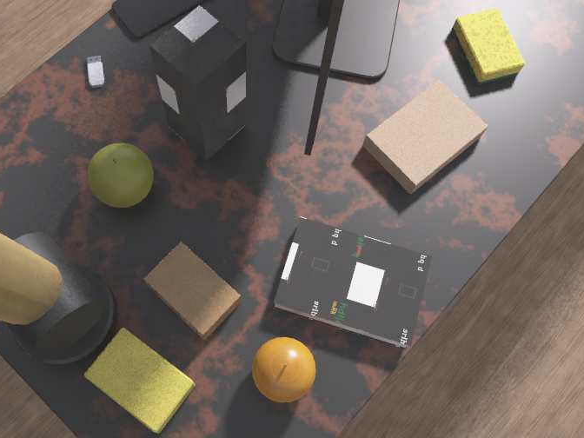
The camera's distance to the sponge located at x=140, y=381 comes out to 73.0 cm.
Looking through the camera, the box located at x=424, y=136 is about 87.0 cm away.
Out of the spot at x=517, y=338 and the plug located at x=95, y=71, closest to the camera is the plug located at x=95, y=71.
Out of the spot at x=455, y=141 and the spot at x=192, y=421, closest to the camera is the spot at x=192, y=421.
From the viewpoint of this photo, the spot at x=166, y=76 is 74.2 cm away.
Relative to the camera, the spot at x=519, y=52 sits at a depth of 92.9 cm.
The estimated depth of the spot at x=456, y=102 from the camera is 89.1 cm.
